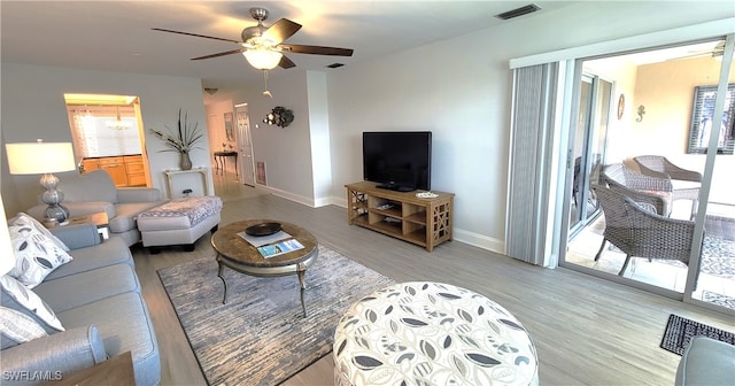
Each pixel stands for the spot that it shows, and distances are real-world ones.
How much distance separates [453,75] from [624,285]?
2.61m

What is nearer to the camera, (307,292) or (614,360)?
(614,360)

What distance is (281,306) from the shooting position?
2.56 m

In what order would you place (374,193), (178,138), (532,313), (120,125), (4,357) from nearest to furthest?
(4,357), (532,313), (374,193), (178,138), (120,125)

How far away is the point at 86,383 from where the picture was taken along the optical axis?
1.10 meters

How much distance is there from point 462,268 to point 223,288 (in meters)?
2.24

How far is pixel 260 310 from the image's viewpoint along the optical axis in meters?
2.50

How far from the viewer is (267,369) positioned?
191 centimetres

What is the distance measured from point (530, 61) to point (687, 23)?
1.01m

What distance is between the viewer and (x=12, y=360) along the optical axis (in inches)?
44.7

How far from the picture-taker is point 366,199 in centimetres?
456

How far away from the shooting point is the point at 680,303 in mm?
2447

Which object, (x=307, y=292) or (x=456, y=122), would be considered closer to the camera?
(x=307, y=292)

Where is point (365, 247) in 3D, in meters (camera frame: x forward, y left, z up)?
(3.79, 0.02, -0.64)

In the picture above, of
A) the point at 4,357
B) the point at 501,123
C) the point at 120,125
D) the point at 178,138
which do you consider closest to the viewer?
the point at 4,357

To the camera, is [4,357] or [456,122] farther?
[456,122]

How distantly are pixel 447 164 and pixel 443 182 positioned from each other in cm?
22

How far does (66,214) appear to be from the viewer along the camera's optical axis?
3.01m

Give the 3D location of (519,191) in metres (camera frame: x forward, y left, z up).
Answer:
(3.21, -1.52, 0.02)

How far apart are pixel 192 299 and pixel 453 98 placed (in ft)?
10.8

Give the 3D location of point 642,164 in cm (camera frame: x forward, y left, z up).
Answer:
(296, -254, 26)

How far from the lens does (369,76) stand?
473 cm

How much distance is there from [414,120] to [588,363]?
307 centimetres
